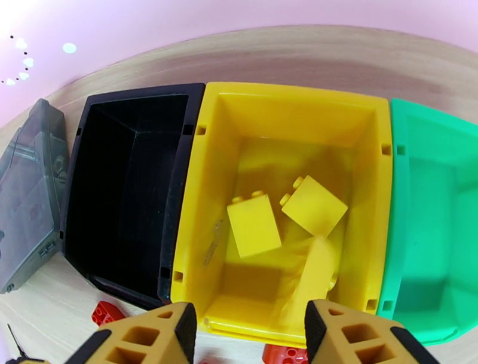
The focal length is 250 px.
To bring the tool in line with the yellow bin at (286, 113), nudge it right.
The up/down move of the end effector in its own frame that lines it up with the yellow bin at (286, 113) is 0.054 metres up.
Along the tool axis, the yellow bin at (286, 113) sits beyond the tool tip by 0.110 metres.
